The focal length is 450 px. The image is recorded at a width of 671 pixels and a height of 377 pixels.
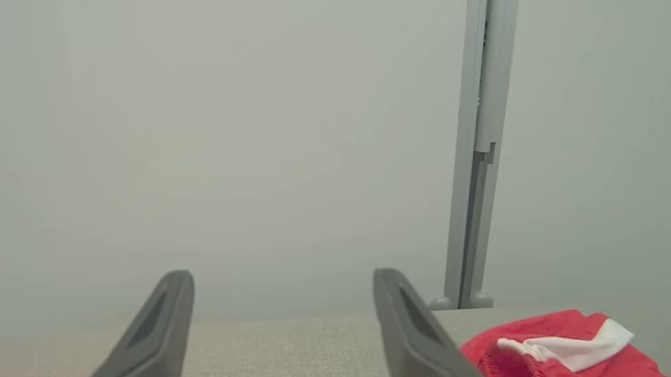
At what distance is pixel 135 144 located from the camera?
64.1 cm

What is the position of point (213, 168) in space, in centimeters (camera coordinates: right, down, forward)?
(-18.0, -2.9, 66.7)

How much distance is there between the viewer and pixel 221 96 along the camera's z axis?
2.135 ft

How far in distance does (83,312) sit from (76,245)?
113 millimetres

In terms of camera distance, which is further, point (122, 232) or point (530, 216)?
point (530, 216)

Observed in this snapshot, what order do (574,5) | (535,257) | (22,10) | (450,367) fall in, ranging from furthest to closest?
(535,257)
(574,5)
(22,10)
(450,367)

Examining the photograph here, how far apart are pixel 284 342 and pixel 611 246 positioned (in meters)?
0.649

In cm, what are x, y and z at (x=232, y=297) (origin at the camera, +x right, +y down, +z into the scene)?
(-16.6, 17.6, 70.9)

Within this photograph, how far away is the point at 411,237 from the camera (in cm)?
74.1

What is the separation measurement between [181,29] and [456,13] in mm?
383

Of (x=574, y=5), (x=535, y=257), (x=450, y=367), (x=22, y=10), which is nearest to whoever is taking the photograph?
(x=450, y=367)

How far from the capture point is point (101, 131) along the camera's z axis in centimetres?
62.9

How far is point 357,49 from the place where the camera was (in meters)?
0.672

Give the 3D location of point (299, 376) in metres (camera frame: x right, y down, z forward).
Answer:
(-0.028, 0.151, 0.347)

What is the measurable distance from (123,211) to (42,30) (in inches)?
10.32

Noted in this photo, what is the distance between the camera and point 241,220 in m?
0.688

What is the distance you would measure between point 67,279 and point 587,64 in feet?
2.806

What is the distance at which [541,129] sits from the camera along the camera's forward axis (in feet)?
2.435

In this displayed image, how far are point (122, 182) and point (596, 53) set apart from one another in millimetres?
726

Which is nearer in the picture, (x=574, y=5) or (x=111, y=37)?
(x=111, y=37)

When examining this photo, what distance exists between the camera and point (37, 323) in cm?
66.1

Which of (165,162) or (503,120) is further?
(503,120)

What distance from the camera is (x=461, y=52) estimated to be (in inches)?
27.50
